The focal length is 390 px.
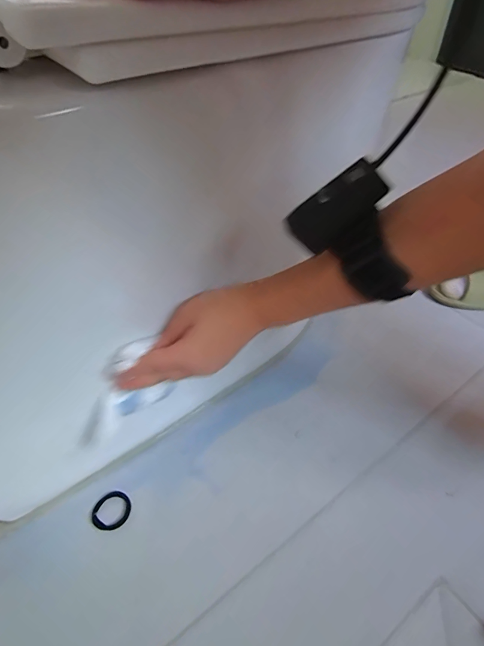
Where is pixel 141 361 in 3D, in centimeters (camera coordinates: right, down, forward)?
(-8.9, 3.4, 34.6)

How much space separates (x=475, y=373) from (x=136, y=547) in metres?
0.49

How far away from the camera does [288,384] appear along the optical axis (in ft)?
1.76

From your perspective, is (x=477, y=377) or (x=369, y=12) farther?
(x=477, y=377)

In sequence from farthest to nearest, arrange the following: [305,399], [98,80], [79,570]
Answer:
1. [305,399]
2. [79,570]
3. [98,80]

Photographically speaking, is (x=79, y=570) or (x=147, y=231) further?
(x=79, y=570)

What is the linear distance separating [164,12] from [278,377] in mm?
426

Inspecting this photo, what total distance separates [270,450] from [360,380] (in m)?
0.17

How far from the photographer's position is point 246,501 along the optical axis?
16.97 inches

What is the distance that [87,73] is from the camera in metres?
0.20

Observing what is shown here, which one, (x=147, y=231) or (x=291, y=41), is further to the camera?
(x=147, y=231)

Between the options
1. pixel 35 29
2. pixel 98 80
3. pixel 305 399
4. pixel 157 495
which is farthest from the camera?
pixel 305 399

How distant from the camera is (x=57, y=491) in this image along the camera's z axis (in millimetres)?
424

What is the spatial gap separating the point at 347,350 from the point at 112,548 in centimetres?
38.4

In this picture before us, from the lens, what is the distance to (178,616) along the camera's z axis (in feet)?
1.18

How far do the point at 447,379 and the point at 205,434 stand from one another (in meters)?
0.34

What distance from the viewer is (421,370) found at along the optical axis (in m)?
0.56

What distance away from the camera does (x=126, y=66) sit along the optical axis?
208 millimetres

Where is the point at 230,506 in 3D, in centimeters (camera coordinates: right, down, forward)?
(-1.2, 20.0, 42.8)

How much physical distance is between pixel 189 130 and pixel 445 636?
47.0cm

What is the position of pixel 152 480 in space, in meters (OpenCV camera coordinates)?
(-0.102, 0.180, 0.446)

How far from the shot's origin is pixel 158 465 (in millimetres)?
458

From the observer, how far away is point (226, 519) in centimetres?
41.8
